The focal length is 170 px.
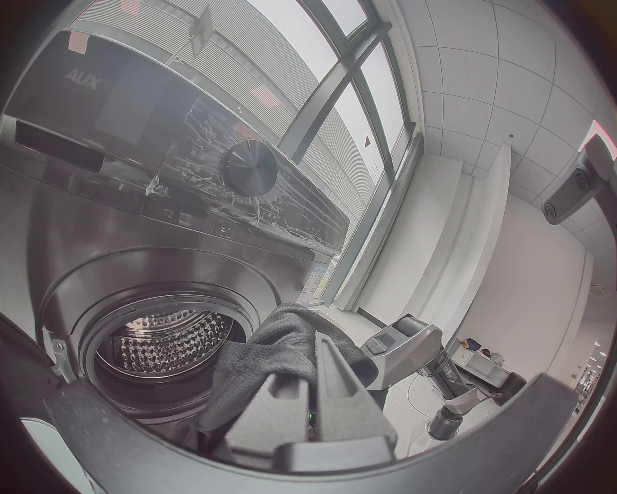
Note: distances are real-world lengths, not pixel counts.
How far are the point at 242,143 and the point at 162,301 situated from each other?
0.199m

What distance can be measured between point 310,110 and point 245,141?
0.931 metres

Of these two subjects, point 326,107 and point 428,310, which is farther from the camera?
point 428,310

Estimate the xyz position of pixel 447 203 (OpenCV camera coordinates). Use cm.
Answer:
(191.0, -59.5, 183.6)

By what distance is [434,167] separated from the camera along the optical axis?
198.6 cm

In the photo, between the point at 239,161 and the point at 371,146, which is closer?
the point at 239,161

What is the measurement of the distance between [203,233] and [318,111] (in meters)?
0.968

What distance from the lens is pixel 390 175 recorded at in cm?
190.4

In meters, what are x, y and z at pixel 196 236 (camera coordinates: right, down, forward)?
(-0.116, -0.010, 0.155)

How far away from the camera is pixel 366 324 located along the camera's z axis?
202.5 cm

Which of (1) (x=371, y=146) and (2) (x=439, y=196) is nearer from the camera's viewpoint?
(1) (x=371, y=146)

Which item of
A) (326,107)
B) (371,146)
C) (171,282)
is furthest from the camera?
(371,146)

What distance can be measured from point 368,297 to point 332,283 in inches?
22.57

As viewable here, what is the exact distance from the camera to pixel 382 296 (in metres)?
2.076

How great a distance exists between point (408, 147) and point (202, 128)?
2.687 metres

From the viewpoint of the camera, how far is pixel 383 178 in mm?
1912

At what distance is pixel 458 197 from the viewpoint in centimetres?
177.1

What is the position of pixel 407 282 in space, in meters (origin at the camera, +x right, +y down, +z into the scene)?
(1.289, 0.462, 1.952)

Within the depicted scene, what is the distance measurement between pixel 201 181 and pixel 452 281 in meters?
2.544

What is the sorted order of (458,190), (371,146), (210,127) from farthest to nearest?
(458,190) → (371,146) → (210,127)

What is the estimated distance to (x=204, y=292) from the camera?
0.200m

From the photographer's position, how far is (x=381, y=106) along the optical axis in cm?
129.2

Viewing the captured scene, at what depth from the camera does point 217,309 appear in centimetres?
21.9
